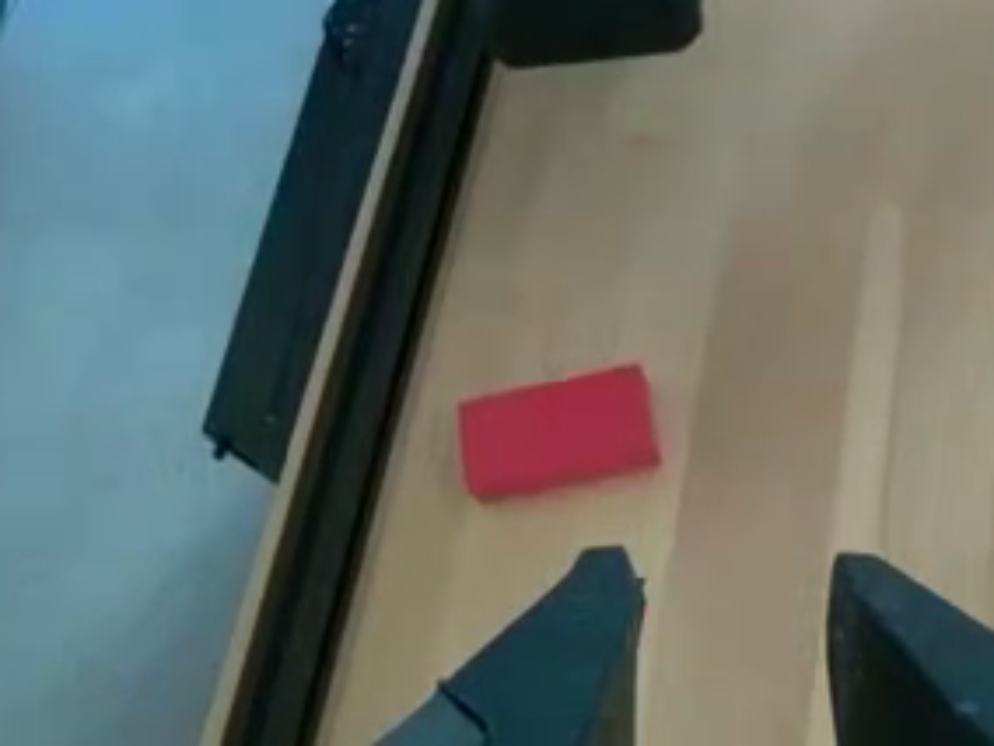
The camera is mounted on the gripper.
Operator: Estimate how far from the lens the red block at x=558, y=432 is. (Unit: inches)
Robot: 14.0 in
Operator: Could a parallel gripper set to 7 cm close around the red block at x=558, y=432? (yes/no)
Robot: yes
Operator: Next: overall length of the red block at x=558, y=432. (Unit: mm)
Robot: 60 mm
